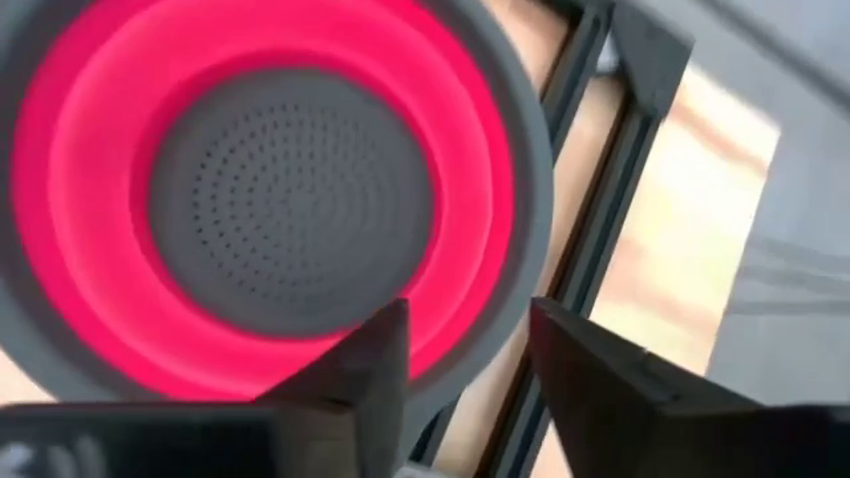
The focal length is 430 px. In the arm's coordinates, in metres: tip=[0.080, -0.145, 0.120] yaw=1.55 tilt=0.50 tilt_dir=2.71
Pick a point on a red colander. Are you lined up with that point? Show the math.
Red colander: at (253, 199)
Going straight down, the gripper lands at: (396, 296)
Offset right in the image: about -0.076 m
Offset up in the image: about 0.050 m
Image right, in the arm's axes = (cos(yaw), sin(yaw)) = (cos(1.55), sin(1.55)) = (0.021, 1.000)
Image up, in the arm's axes = (-sin(yaw), cos(yaw)) = (-1.000, 0.021)
Move = offset right * image right + offset up * image up = -0.076 * (0.021, 1.000) + 0.050 * (-1.000, 0.021) = (-0.052, -0.075) m
Goal = tip + move = (0.080, -0.145) + (-0.052, -0.075) = (0.028, -0.220) m
Length of the move = sqrt((-0.052)^2 + (-0.075)^2) = 0.091 m
Lined up (within 0.02 m)? 0.091 >= 0.02, so no
